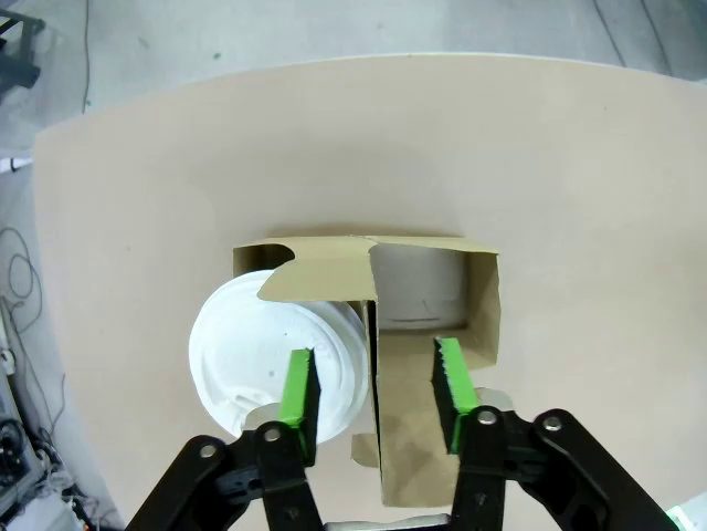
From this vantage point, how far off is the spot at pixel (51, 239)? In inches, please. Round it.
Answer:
14
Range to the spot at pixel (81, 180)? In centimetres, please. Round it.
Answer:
34
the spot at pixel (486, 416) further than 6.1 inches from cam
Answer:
Nope
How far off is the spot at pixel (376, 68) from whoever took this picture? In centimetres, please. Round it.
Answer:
32
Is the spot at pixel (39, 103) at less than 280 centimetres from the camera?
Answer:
Yep
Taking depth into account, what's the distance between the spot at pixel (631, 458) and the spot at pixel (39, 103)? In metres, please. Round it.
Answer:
2.11
